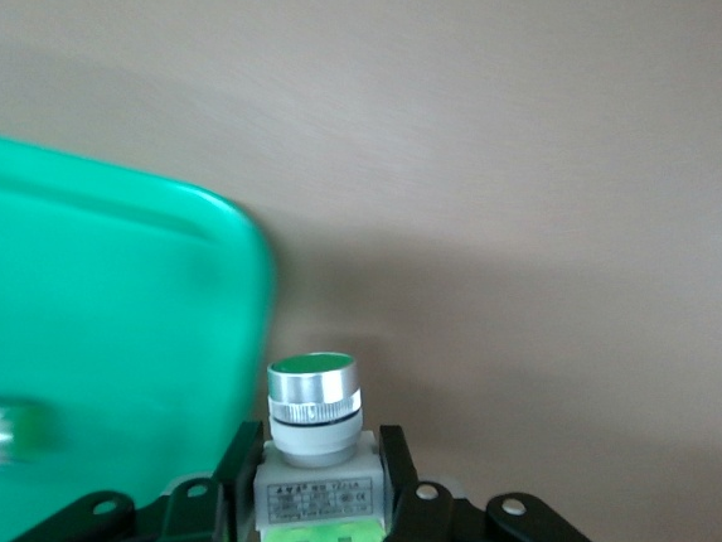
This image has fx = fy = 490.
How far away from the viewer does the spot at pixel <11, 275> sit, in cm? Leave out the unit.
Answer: 22.0
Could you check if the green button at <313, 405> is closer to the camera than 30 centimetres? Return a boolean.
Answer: True
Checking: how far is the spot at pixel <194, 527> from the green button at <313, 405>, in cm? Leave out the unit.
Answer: 4.3
